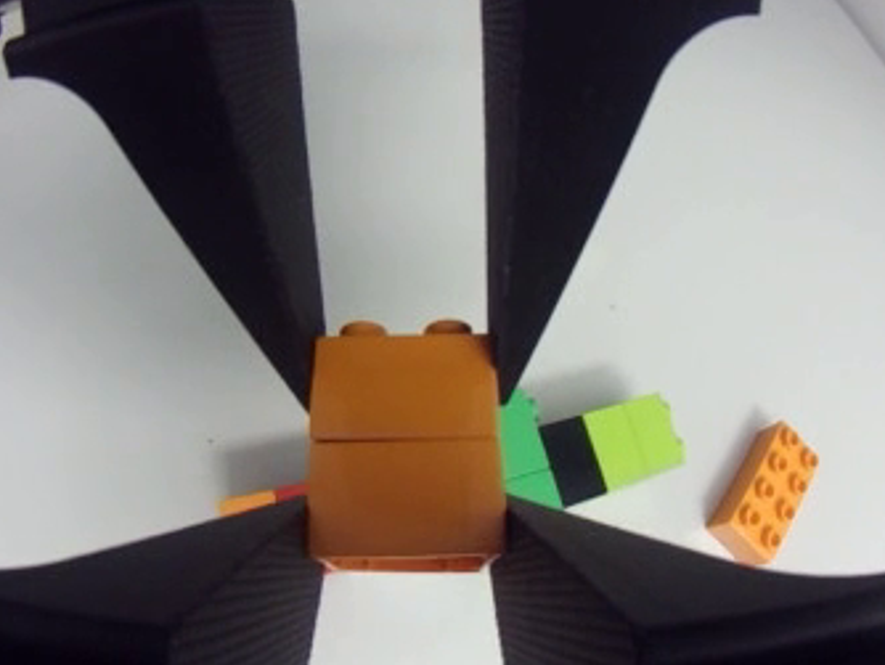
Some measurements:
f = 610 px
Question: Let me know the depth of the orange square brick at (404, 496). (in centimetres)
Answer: about 10.0 cm

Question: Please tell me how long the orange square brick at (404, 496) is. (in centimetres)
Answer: about 3.3 cm

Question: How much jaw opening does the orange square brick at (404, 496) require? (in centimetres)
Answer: about 2.1 cm

